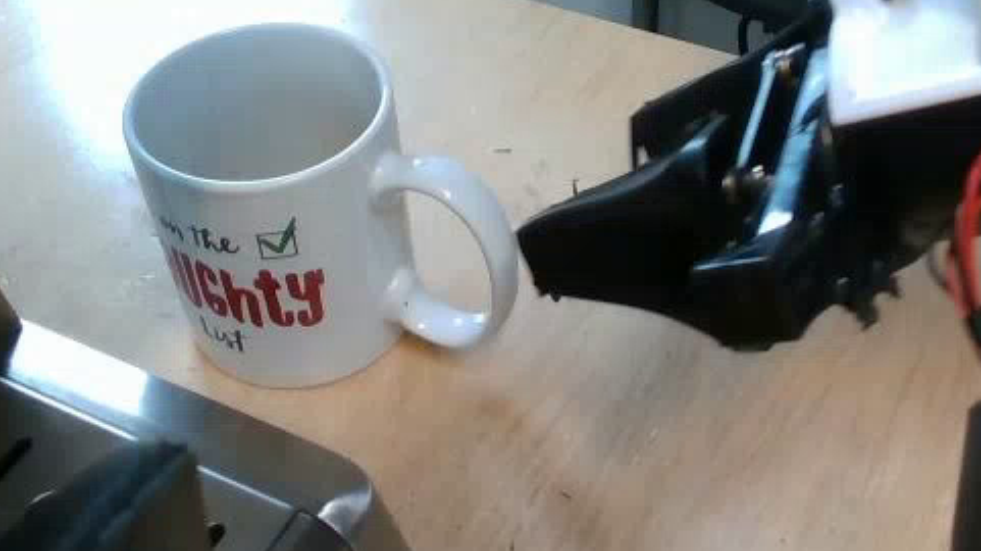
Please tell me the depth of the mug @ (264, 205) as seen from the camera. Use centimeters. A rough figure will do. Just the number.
35

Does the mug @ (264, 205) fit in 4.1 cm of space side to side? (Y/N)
N

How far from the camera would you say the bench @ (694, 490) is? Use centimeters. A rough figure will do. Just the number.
39

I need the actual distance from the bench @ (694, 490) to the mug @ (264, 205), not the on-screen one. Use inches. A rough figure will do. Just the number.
6

